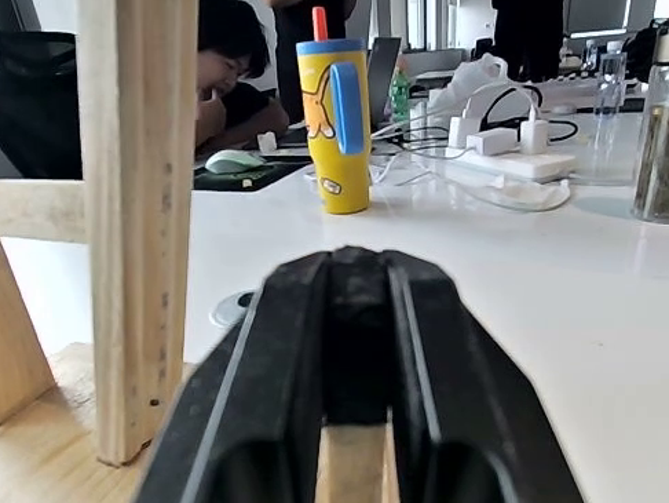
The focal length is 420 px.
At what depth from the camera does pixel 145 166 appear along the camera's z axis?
5.47 inches

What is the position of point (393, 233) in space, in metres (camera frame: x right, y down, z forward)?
(0.062, -0.019, 0.441)

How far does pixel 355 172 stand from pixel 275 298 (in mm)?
442

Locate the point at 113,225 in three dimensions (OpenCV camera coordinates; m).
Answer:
(-0.074, -0.009, 0.142)

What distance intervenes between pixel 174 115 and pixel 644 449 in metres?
0.235

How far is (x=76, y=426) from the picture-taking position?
197mm

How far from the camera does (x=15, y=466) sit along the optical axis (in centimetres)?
18.0

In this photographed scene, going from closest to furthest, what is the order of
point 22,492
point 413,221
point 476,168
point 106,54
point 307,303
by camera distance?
point 307,303
point 106,54
point 22,492
point 413,221
point 476,168

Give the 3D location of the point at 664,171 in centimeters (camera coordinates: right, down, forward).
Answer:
(32.9, -8.0, 41.1)

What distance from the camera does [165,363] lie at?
17.0 centimetres

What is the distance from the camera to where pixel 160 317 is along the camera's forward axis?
161mm

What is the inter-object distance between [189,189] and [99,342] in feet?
0.220

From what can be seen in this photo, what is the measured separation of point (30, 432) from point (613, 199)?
0.546 meters

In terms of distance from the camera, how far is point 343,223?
0.482 meters

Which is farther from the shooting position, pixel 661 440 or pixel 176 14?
pixel 661 440

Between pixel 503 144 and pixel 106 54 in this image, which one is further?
pixel 503 144

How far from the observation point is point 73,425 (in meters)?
0.198

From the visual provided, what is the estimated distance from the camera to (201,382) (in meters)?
0.062

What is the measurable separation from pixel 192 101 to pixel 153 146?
2.0 centimetres

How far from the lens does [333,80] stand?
18.35 inches

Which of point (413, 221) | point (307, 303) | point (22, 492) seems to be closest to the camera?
point (307, 303)

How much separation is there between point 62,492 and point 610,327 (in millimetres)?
299

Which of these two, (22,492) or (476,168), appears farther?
(476,168)
